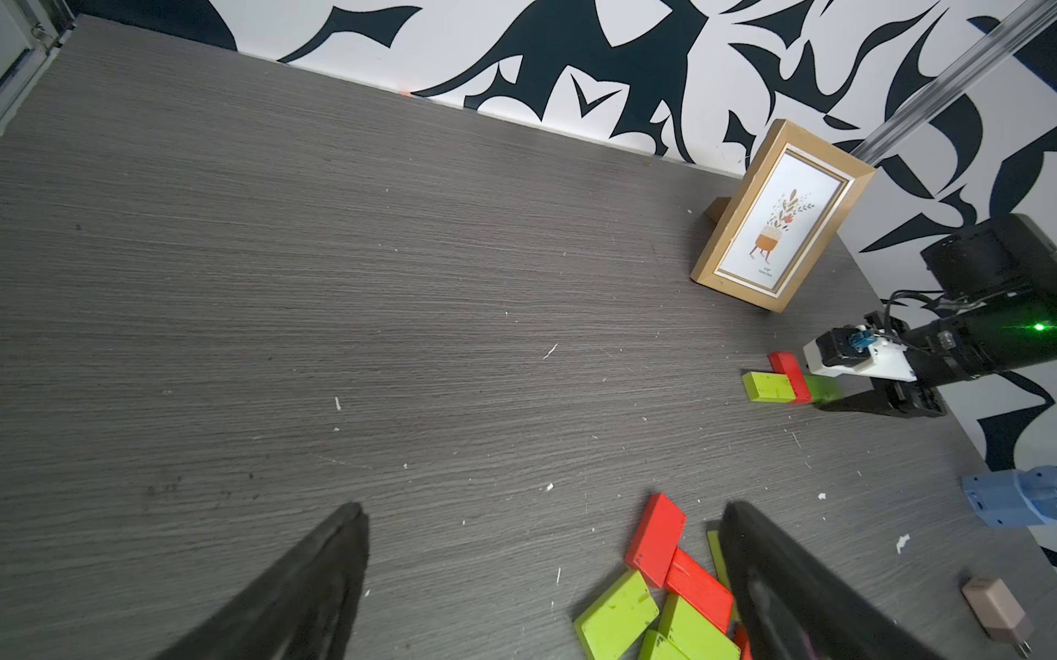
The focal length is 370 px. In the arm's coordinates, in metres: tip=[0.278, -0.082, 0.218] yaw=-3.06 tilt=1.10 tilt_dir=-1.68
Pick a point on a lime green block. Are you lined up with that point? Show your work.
Lime green block: at (622, 612)
Going straight down, the gripper lands at: (436, 562)
Offset right in the picture: about 0.134 m
Offset up in the picture: about -0.028 m
Picture right, in the arm's axes = (cos(yaw), sin(yaw)) = (cos(-3.06), sin(-3.06)) = (-0.997, -0.082)
Picture up, in the arm's axes = (-sin(yaw), cos(yaw)) = (0.082, -0.997)
Move = offset right * picture right + offset up * picture up = 0.134 * (-0.997, -0.082) + (-0.028) * (0.082, -0.997) = (-0.136, 0.017) m
Goal = tip + move = (0.278, -0.082) + (-0.136, 0.017) = (0.142, -0.065) m
Length of the move = sqrt((-0.136)^2 + 0.017^2) = 0.137 m
Lined up (within 0.02 m)? 0.137 >= 0.02, so no
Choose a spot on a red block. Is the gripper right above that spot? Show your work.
Red block: at (655, 542)
Going straight down, the gripper lands at: (436, 562)
Offset right in the picture: about 0.170 m
Offset up in the picture: about 0.014 m
Picture right, in the arm's axes = (cos(yaw), sin(yaw)) = (cos(-3.06), sin(-3.06)) = (-0.997, -0.082)
Picture up, in the arm's axes = (-sin(yaw), cos(yaw)) = (0.082, -0.997)
Move = offset right * picture right + offset up * picture up = 0.170 * (-0.997, -0.082) + 0.014 * (0.082, -0.997) = (-0.168, -0.028) m
Goal = tip + move = (0.278, -0.082) + (-0.168, -0.028) = (0.110, -0.110) m
Length of the move = sqrt((-0.168)^2 + (-0.028)^2) = 0.170 m
Lined up (within 0.02 m)? 0.170 >= 0.02, so no
